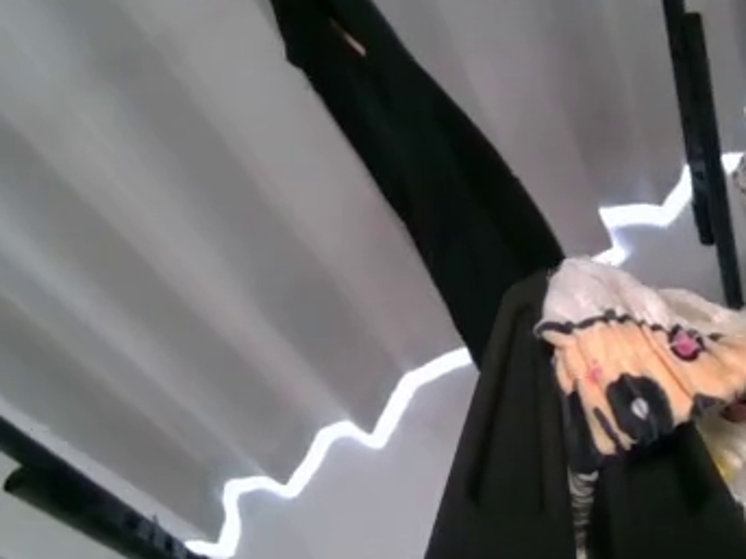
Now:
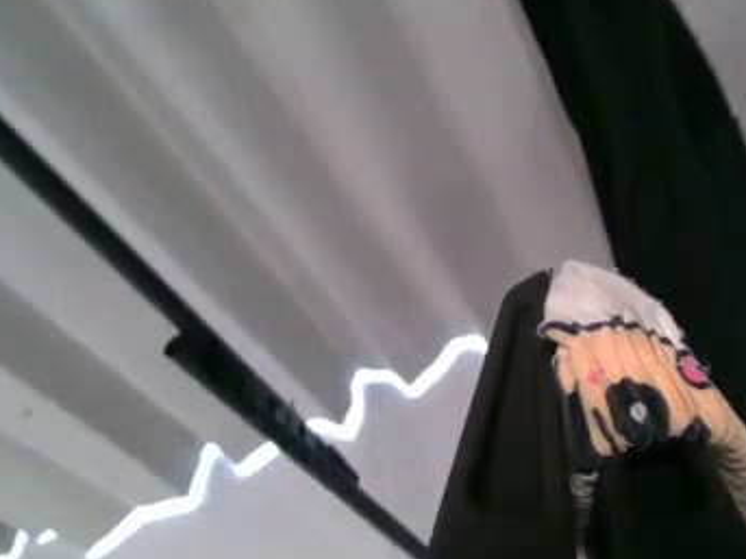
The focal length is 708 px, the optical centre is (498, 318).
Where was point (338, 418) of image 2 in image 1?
[213, 537]
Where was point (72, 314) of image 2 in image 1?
out of view
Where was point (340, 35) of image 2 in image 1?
[160, 150]
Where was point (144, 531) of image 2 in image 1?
out of view
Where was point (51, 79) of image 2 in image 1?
out of view
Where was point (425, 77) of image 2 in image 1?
[252, 179]
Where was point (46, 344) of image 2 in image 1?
out of view
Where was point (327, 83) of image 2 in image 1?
[153, 197]
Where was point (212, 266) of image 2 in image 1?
[51, 398]
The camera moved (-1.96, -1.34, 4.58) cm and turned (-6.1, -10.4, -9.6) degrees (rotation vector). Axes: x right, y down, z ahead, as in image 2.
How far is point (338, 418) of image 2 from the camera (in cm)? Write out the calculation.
In image 1: (213, 537)
Lens distortion: small
Without the rotation = (213, 537) rotated by (6.1, 10.4, 9.6) degrees = (334, 411)
Shift in y = 411 - 418 = -7 px, too small to triangulate
Estimated depth ~ 136.8 cm
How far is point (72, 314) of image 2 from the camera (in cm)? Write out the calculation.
In image 1: out of view, so can't triangulate
Estimated depth ~ 108.2 cm
